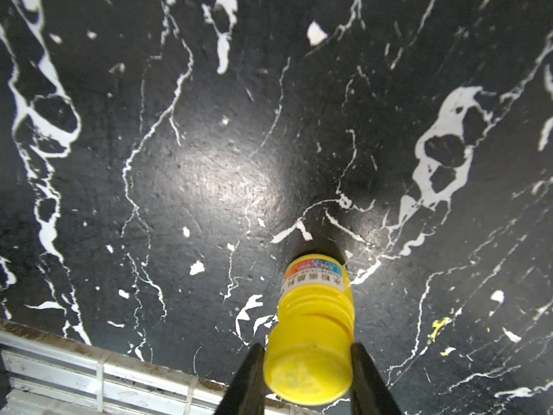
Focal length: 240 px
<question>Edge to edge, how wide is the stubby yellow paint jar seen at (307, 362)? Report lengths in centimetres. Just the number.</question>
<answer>2.9</answer>
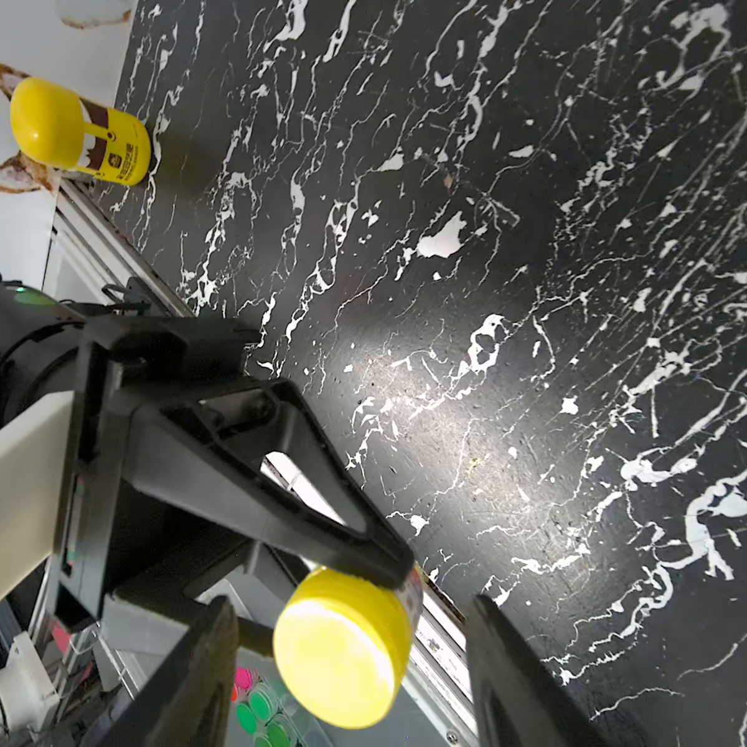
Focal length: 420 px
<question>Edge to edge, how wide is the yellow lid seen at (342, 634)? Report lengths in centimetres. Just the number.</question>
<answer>3.2</answer>
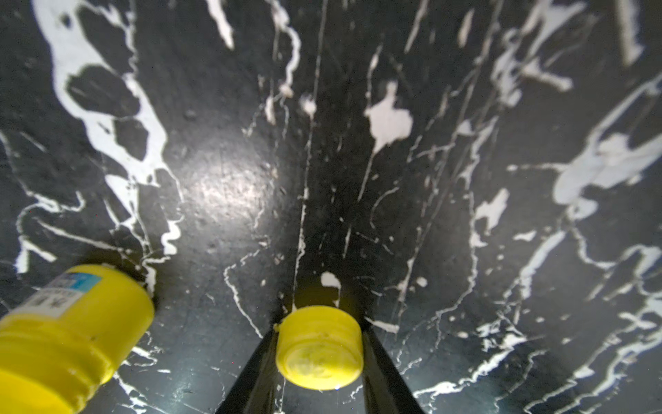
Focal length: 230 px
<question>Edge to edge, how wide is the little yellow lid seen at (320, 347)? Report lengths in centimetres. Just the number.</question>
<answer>3.0</answer>
